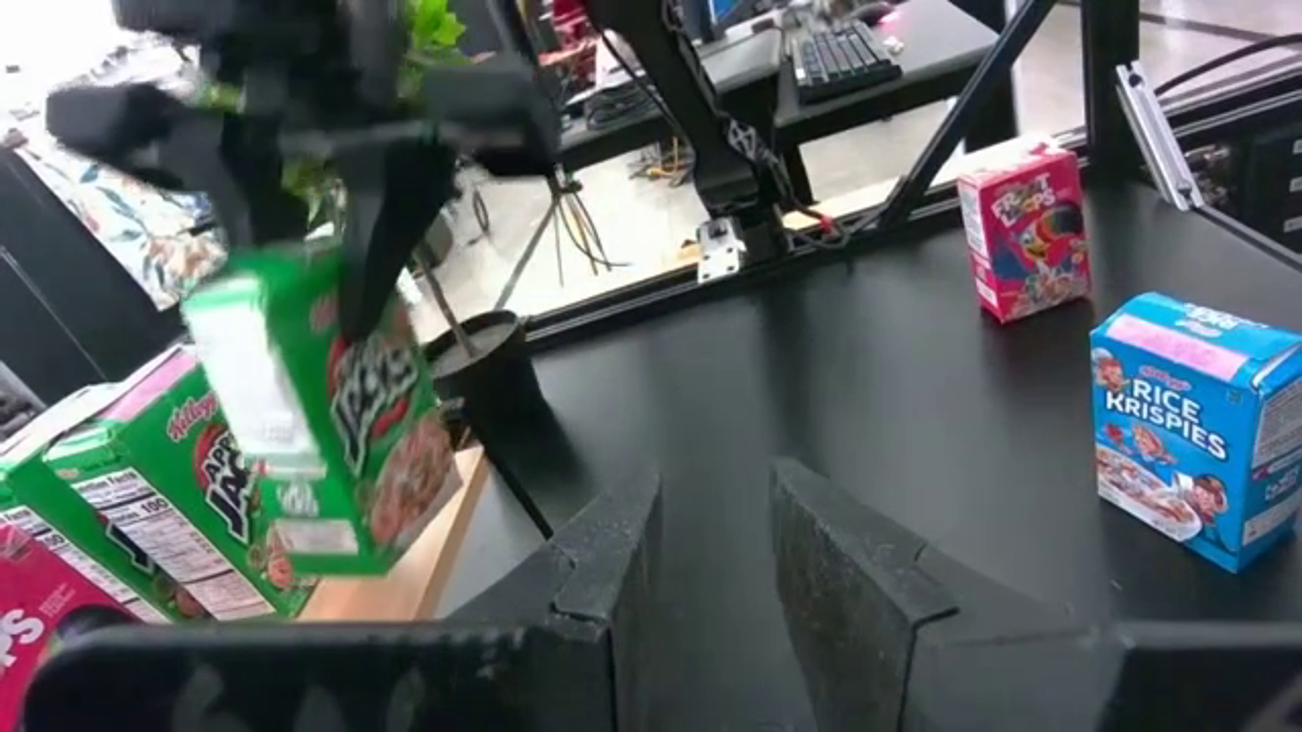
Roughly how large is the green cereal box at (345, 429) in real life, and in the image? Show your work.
Actual span ≈ 13.5 cm
Edges: (265, 249), (401, 553)
Apparent span = √((401 − 265)² + (553 − 249)²) = 333 px
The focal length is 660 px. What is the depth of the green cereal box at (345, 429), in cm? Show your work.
Distance from the camera = focal length × actual span ÷ apparent span = 660 × 13.5 ÷ 333 = 26.8 cm
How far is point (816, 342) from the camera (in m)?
0.609
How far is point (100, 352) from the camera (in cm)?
444.1
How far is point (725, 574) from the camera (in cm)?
43.3
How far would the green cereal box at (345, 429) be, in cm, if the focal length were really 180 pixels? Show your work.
Distance from the camera = focal length × actual span ÷ apparent span = 180 × 13.5 ÷ 333 = 7.3 cm
